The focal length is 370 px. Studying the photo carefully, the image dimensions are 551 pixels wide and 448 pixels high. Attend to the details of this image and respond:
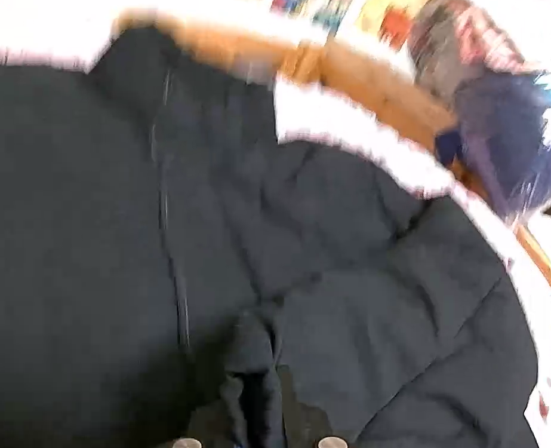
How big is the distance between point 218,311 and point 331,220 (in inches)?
6.40

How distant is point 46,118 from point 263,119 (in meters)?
0.241

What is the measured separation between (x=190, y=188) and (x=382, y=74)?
2.415 ft

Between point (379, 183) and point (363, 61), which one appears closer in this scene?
point (379, 183)

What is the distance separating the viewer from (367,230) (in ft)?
1.137

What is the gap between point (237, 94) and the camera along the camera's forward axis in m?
0.401

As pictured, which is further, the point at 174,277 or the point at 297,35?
the point at 297,35

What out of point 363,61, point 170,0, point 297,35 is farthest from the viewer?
point 297,35

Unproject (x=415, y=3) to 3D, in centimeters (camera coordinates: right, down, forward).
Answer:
(48.2, -77.7, 105.0)

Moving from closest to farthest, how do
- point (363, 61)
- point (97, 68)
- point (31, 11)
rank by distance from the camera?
point (97, 68), point (31, 11), point (363, 61)

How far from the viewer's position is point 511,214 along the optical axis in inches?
20.28

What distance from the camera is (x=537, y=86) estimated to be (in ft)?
1.505

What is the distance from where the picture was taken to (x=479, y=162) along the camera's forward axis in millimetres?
553

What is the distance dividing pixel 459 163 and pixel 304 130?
309 mm

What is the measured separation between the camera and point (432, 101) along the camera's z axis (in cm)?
73.0

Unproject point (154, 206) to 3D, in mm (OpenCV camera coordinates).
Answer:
(-85, -14, 253)

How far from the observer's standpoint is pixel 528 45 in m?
0.454

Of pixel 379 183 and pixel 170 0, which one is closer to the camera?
pixel 379 183

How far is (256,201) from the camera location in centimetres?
32.6

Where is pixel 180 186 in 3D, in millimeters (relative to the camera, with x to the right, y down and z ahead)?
(-75, -31, 289)

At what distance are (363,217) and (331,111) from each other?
27.1 centimetres

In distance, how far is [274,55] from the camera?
3.197 ft

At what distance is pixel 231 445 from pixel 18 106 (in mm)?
251
